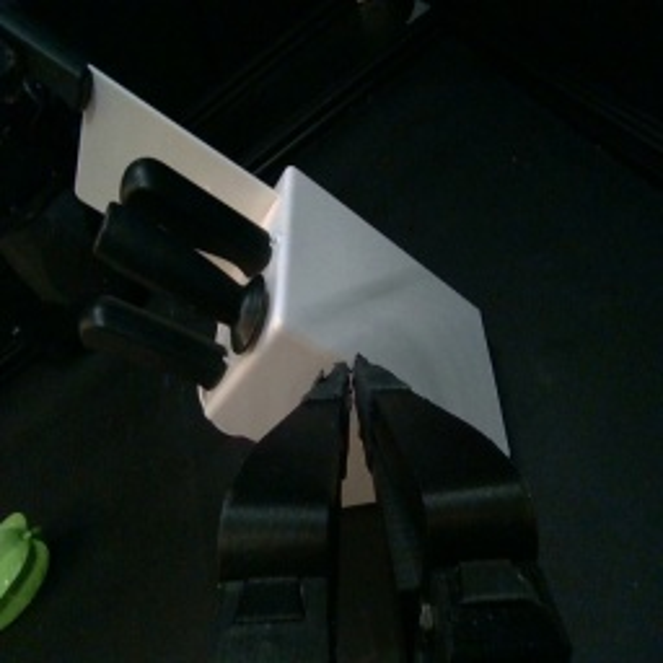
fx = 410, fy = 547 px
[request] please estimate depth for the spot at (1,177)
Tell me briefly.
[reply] Roughly 369 mm.
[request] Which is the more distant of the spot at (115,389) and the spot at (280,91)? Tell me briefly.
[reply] The spot at (280,91), it's more distant.
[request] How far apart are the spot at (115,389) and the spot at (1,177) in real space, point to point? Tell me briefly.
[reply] It comes to 180 mm.
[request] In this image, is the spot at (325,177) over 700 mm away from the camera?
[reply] no
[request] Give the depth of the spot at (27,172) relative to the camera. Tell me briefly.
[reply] About 375 mm from the camera.
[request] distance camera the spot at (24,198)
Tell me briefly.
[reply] Maybe 381 mm.
